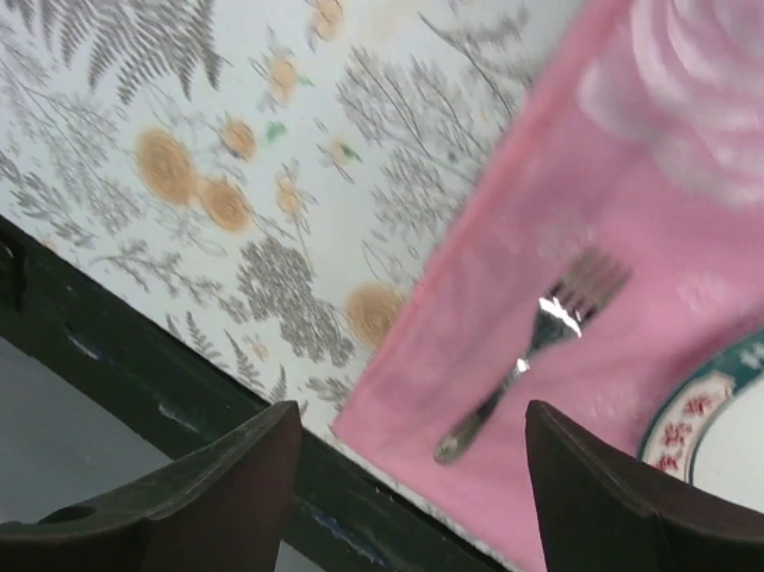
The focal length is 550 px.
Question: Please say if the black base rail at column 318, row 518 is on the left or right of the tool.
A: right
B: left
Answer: B

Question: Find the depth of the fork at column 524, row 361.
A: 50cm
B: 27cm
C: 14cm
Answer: B

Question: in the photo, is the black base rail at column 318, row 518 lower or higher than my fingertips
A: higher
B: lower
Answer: B

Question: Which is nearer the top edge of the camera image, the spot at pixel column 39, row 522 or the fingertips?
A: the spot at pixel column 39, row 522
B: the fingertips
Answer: B

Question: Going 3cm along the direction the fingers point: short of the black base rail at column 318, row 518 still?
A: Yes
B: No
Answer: A

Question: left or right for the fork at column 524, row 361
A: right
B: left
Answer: A

